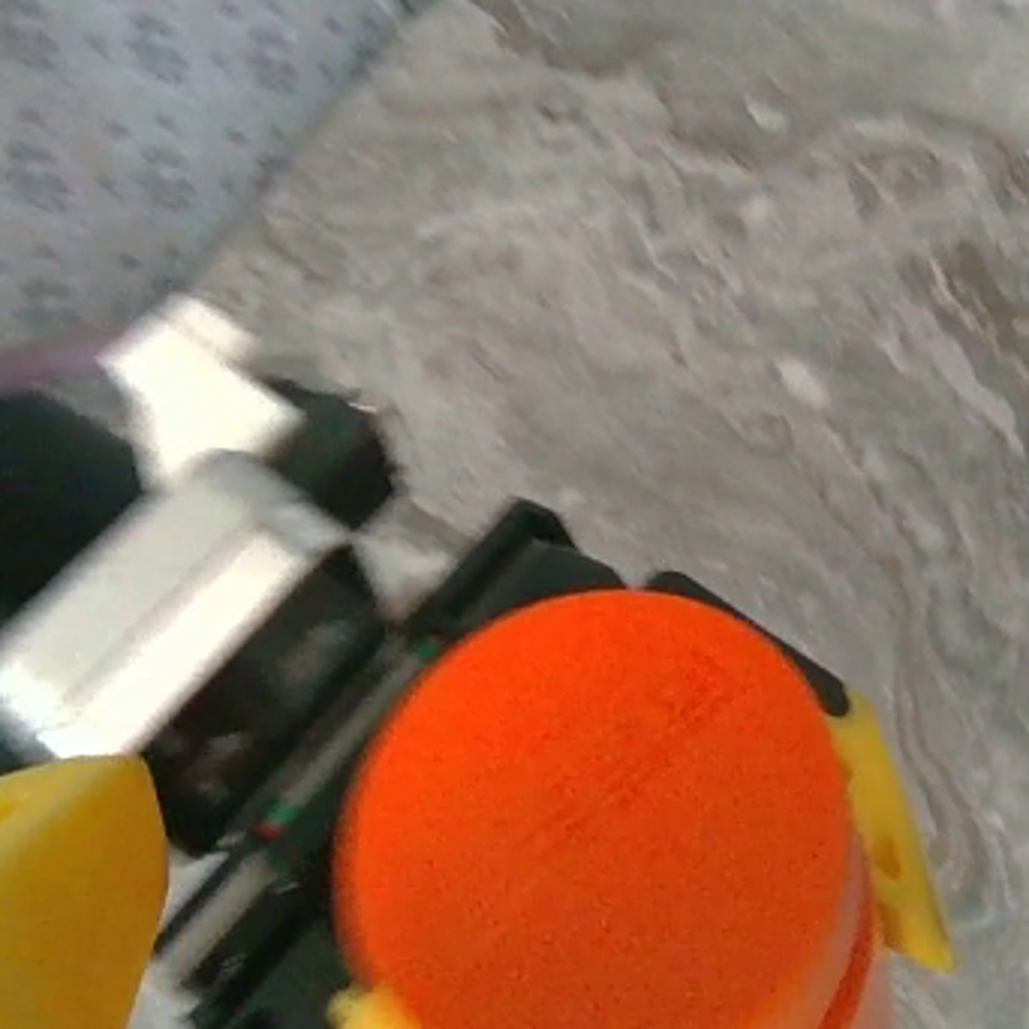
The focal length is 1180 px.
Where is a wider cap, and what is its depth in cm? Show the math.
Pixel: (594, 840)
Opposite edges: (341, 833), (855, 833)
Size in pixels = 855 - 341 = 514 px
Real size ≈ 4.9 cm
Depth = focal length · real size / size in pixels = 1180 · 4.9 / 514 = 11.2 cm
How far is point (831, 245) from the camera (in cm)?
54.6
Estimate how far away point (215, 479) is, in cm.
14.7
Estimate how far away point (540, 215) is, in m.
0.651
